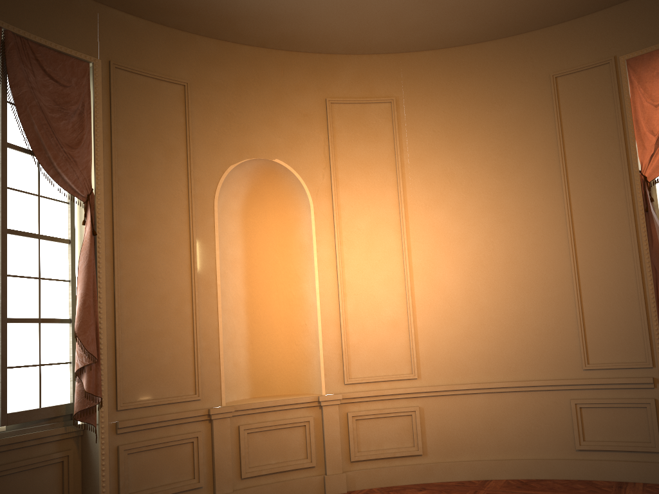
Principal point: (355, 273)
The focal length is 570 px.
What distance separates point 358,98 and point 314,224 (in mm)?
1372

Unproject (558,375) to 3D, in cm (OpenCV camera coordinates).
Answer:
(187, 95, 526)

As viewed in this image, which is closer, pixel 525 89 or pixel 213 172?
pixel 213 172

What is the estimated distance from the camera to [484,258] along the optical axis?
5544 millimetres

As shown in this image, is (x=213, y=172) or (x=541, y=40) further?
(x=541, y=40)

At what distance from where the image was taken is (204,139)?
5160mm

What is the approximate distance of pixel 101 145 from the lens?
4529 mm

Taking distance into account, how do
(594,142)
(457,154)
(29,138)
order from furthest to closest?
(457,154) → (594,142) → (29,138)

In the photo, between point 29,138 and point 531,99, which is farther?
point 531,99

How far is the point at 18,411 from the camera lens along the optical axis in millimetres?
3895

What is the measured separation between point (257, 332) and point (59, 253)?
195cm

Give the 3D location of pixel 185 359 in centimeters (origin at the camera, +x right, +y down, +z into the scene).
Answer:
(-143, 72, 479)

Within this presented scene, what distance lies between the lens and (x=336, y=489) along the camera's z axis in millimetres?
5174

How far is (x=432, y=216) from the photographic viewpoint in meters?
5.65

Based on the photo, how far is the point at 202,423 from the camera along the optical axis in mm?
4811

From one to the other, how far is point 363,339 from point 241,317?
1.21 meters

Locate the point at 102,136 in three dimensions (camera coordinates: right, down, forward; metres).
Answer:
(-2.02, -1.09, 4.55)

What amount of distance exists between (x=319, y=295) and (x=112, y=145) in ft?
7.22

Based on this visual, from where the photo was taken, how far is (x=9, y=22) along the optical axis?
4.06 m

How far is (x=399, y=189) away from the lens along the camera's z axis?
567 cm

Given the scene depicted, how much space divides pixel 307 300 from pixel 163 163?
1825 mm

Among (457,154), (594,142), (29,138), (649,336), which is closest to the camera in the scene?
(29,138)

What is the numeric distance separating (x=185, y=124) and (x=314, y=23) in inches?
58.6
